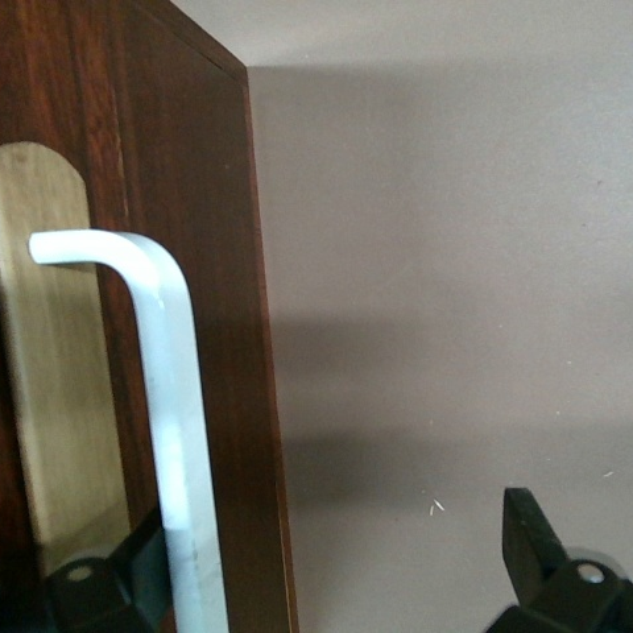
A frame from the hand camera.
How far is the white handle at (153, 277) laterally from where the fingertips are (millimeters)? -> left by 43 mm
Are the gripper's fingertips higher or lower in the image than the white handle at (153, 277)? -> lower
